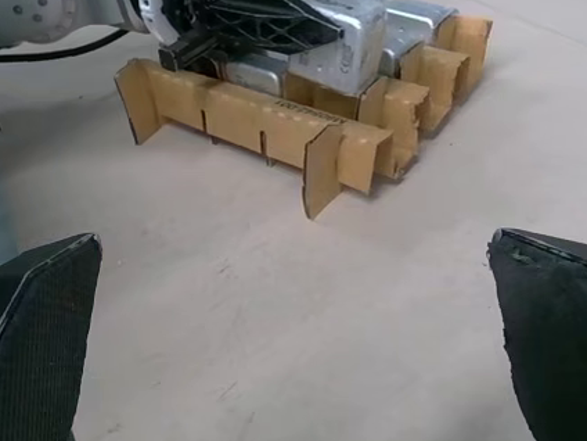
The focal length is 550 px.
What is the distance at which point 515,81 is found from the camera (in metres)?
0.363

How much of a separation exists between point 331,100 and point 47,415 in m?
0.264

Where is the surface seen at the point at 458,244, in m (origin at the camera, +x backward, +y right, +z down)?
(-0.267, 0.077, 0.011)

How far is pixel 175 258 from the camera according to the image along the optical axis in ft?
0.898

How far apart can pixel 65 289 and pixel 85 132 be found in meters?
0.306

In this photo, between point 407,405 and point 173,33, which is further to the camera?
point 173,33

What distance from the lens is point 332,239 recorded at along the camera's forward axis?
0.276m

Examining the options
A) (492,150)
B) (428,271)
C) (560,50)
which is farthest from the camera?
(560,50)

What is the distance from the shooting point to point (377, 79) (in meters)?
0.293

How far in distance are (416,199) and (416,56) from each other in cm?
8.5

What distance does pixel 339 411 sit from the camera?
21.2 centimetres

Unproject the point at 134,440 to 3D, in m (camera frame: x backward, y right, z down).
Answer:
(-0.208, -0.061, 0.084)

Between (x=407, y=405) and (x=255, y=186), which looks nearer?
(x=407, y=405)

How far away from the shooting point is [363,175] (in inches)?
10.88

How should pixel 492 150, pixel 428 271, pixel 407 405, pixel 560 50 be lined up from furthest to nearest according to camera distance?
pixel 560 50 → pixel 492 150 → pixel 428 271 → pixel 407 405

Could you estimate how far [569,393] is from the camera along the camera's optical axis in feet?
0.259

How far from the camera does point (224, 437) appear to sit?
0.207 meters

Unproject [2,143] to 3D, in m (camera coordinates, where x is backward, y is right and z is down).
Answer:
(-0.356, -0.199, -0.053)

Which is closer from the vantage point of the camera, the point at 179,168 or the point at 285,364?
the point at 285,364

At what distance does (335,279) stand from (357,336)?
32mm

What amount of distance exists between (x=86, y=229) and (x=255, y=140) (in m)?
0.106

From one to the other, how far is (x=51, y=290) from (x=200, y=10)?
23.6cm

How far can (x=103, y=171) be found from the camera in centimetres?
32.8
